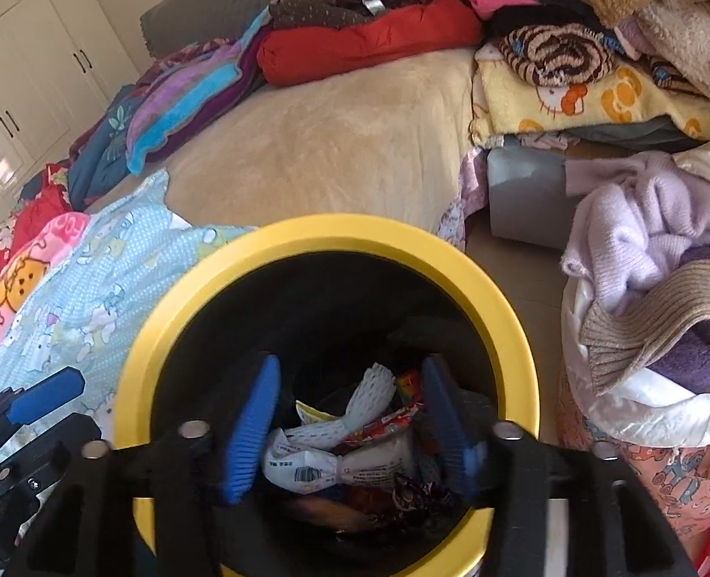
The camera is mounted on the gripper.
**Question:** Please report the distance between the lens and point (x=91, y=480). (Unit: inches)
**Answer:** Its depth is about 2.0 inches.

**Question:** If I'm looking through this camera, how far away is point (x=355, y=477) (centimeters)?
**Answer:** 31.4 centimeters.

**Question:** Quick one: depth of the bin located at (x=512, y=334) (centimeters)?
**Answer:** Its depth is about 17.7 centimeters.

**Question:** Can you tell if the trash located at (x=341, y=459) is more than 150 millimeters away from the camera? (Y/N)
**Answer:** Y

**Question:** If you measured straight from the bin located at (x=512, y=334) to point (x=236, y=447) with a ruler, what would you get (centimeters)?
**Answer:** Close to 15.5 centimeters.

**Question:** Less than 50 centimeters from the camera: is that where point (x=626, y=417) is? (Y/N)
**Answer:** Y

